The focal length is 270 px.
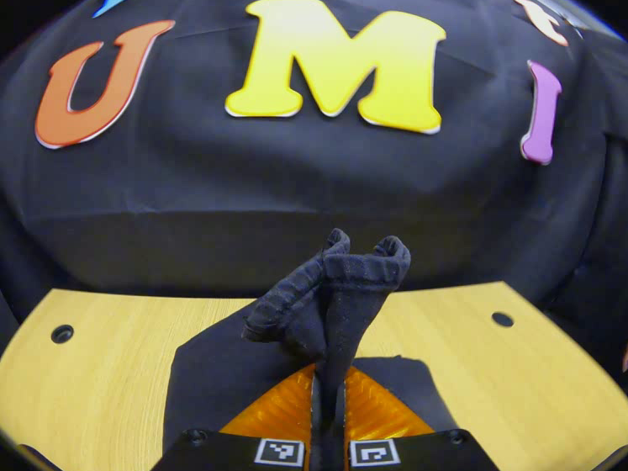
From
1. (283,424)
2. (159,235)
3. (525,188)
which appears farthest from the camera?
(525,188)

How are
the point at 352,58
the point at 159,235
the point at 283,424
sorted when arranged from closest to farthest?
1. the point at 283,424
2. the point at 352,58
3. the point at 159,235

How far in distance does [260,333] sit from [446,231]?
0.513 meters

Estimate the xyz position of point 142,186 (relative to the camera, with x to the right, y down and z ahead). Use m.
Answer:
(-0.293, -0.102, 0.387)

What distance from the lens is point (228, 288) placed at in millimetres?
480

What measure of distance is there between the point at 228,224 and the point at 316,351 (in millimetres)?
360

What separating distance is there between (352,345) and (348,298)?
0.088ft

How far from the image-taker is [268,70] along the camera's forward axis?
352 millimetres

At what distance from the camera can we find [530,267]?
0.604 meters

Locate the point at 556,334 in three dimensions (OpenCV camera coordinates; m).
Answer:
(0.585, 0.256, 0.409)

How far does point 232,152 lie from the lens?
0.392 metres

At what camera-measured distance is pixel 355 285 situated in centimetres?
10.5

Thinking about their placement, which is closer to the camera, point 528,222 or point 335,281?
point 335,281

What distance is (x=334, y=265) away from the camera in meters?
0.107

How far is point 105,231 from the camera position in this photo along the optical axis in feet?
1.309

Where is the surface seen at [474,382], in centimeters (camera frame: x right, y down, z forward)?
(24.4, 25.0, 29.8)

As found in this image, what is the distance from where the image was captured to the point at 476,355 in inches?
14.26

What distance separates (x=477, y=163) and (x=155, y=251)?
2.126 feet

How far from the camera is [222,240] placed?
0.442 metres

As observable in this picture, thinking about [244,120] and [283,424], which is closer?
[283,424]

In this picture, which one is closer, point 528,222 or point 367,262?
point 367,262

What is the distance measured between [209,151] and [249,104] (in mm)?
104

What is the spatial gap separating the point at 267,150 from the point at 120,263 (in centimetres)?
37.3
